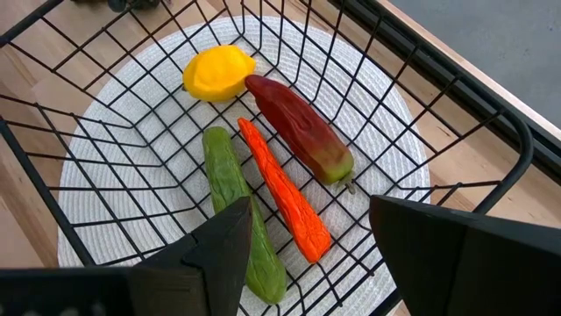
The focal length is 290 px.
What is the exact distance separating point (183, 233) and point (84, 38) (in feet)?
0.901

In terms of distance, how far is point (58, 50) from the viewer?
34.5cm

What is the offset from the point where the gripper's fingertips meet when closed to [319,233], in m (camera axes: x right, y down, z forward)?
(0.017, 0.045, 0.130)

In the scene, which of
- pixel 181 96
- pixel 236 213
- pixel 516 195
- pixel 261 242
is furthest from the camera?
pixel 181 96

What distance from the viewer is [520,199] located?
0.261 meters

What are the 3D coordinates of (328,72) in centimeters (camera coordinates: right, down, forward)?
(4.4, -9.1, 30.2)

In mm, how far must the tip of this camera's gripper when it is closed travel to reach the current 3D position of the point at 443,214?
47

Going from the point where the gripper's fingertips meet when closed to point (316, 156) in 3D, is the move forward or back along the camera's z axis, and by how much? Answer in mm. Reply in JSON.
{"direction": "forward", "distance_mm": 140}

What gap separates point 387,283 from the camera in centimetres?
25.1

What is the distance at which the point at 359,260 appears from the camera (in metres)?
0.253

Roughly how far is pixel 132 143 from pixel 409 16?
336mm

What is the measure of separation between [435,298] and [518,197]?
10.28 inches

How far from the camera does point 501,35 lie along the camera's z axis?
45.50 inches

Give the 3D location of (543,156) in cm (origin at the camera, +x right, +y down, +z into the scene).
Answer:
(23.5, -0.1, 25.8)

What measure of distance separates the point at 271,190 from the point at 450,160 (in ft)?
0.573

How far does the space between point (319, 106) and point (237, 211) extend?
222mm

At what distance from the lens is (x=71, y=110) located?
32.2 cm

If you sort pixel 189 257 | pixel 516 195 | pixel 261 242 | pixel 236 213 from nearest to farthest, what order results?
1. pixel 189 257
2. pixel 236 213
3. pixel 261 242
4. pixel 516 195

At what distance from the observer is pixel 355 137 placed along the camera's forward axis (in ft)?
0.912

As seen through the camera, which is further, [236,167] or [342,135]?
[342,135]

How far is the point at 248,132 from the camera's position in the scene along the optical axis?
10.70 inches

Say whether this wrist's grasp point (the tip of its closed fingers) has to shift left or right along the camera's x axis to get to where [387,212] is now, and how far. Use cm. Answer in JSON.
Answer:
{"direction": "right", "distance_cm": 2.2}

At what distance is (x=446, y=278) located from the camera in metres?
0.065

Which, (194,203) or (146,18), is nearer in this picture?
(194,203)

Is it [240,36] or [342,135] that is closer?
[342,135]

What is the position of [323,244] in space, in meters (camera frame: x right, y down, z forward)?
(0.030, 0.072, 0.238)

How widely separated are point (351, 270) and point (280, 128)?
14.4 cm
